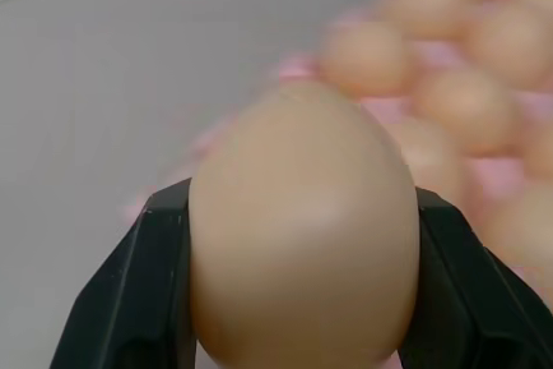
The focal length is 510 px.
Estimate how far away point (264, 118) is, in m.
0.08
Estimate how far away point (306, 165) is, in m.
0.07
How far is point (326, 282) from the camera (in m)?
0.07
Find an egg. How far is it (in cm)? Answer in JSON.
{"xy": [305, 221], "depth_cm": 6.7}
